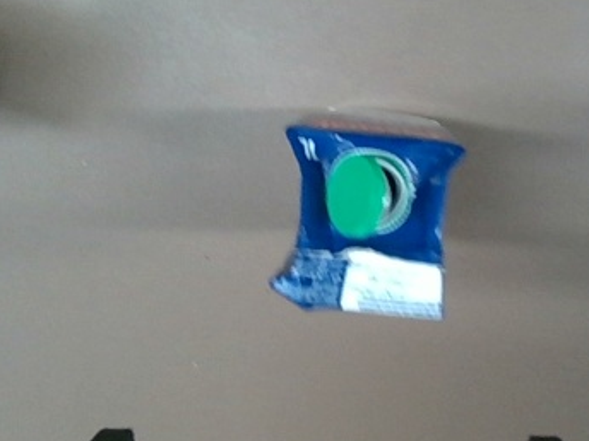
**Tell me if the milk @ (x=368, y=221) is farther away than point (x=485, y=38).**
no

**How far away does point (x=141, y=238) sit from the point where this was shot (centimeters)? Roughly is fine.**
48 cm

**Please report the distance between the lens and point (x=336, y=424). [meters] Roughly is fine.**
0.49 m

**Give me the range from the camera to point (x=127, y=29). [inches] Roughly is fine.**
18 in

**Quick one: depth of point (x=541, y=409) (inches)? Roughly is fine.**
18 in

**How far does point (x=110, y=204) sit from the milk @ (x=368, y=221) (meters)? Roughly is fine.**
0.28 m

